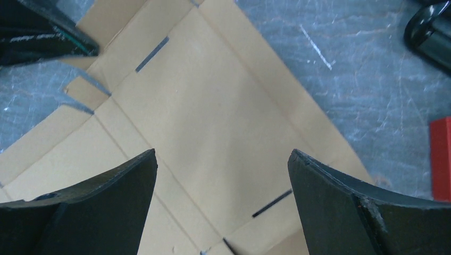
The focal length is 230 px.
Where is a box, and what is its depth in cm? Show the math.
Pixel: (209, 103)
Edges: (35, 127), (334, 127)
Size in pixels = 334 − 35 = 299 px
Physical size ≈ 36.5 cm
Depth = focal length × physical size / size in pixels = 230 × 36.5 / 299 = 28.1 cm
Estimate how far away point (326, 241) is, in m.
0.09
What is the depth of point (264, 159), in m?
0.25
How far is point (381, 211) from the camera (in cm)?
6.1
